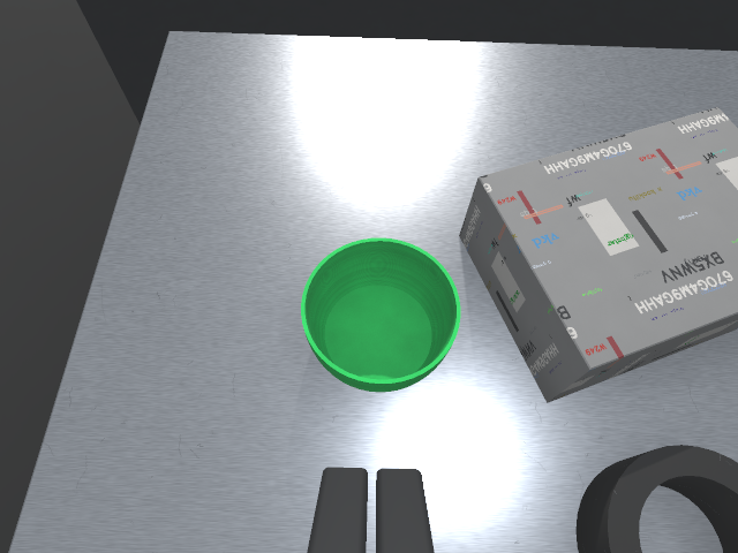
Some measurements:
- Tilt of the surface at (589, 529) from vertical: 0°
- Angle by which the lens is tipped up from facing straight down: 28°
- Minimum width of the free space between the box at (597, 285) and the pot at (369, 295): 42 millimeters
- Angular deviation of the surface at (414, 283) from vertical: 20°
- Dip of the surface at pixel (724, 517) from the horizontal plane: 90°
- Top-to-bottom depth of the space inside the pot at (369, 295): 50 millimeters
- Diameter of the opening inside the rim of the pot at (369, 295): 102 millimeters
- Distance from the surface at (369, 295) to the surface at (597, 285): 165 millimeters
